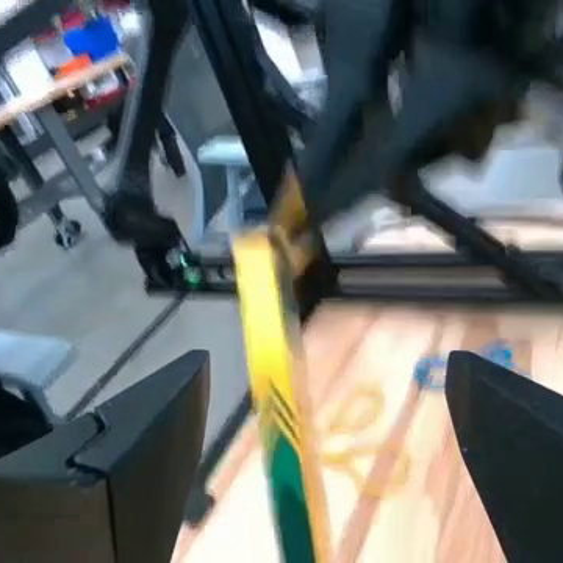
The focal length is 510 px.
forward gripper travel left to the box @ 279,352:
2.6 cm
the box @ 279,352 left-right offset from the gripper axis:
1.1 cm left
